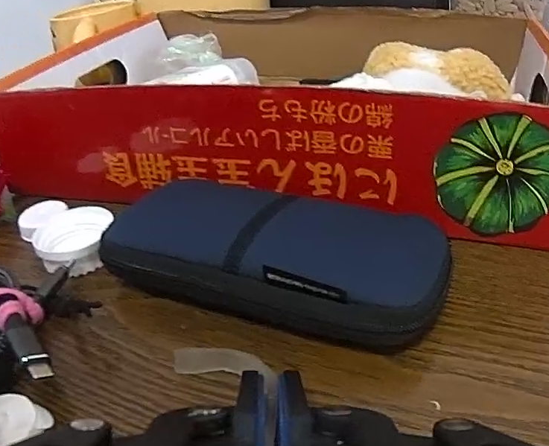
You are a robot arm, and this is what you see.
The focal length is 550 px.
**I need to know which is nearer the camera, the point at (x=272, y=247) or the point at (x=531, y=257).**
The point at (x=272, y=247)

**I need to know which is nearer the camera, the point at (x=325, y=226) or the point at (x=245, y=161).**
The point at (x=325, y=226)

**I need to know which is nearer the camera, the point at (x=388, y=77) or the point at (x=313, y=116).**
The point at (x=313, y=116)

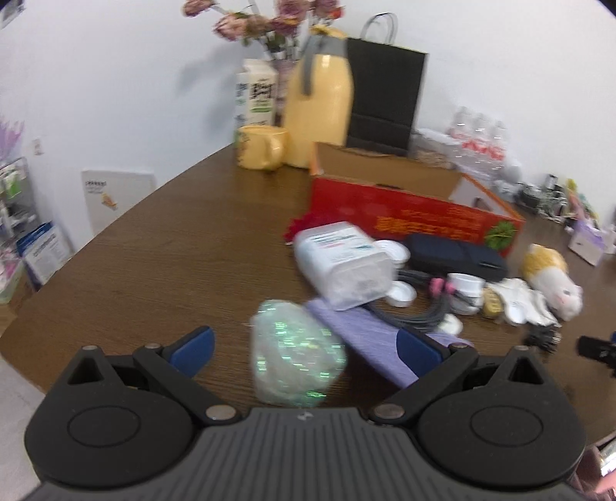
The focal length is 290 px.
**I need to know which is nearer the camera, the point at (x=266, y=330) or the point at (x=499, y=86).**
The point at (x=266, y=330)

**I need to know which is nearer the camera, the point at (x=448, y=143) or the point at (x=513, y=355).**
The point at (x=513, y=355)

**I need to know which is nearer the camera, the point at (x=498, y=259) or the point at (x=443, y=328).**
The point at (x=443, y=328)

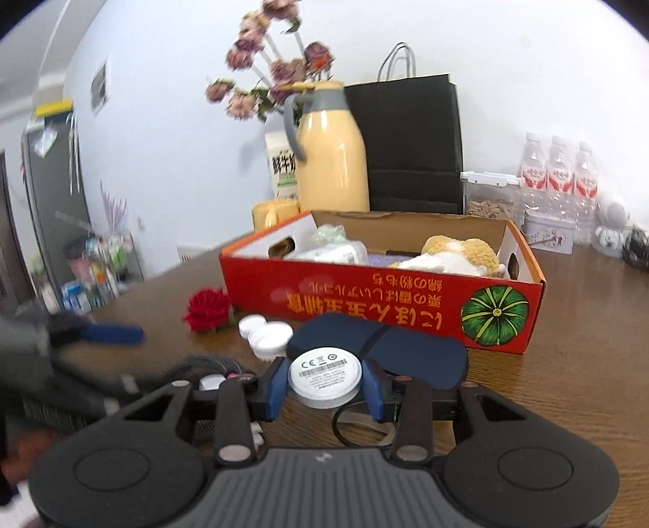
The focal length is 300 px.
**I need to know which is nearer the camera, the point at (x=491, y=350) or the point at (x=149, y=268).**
The point at (x=491, y=350)

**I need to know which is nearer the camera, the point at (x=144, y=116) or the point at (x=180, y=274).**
The point at (x=180, y=274)

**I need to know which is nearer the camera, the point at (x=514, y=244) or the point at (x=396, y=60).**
The point at (x=514, y=244)

